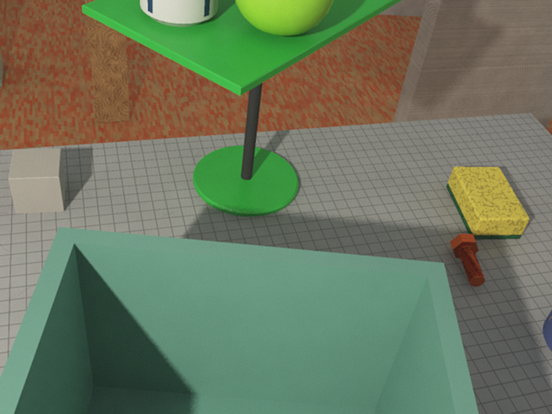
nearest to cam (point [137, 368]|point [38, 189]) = Point [137, 368].
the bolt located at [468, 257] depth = 0.674 metres.
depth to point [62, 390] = 0.431 metres.
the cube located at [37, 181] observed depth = 0.650 metres.
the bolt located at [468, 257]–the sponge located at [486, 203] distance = 0.081 metres.
